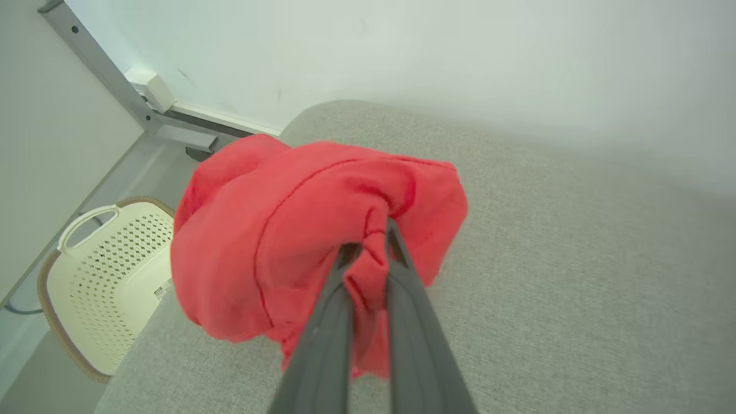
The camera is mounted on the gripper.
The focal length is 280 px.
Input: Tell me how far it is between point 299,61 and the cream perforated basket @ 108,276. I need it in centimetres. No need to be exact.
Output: About 61 centimetres apart.
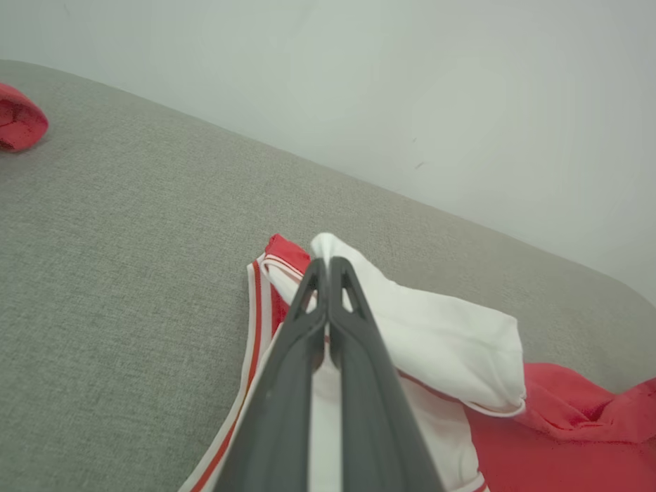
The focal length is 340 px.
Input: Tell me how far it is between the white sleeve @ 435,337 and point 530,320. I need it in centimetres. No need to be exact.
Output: About 25 centimetres apart.
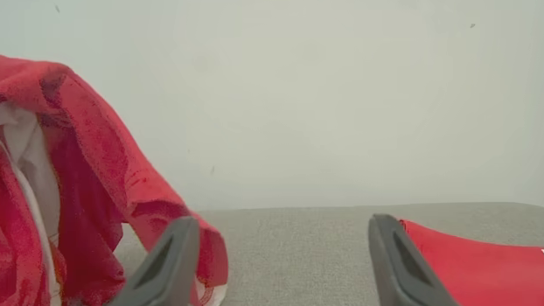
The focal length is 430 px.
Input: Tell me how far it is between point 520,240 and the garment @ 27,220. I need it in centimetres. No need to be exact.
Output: About 44 centimetres apart.
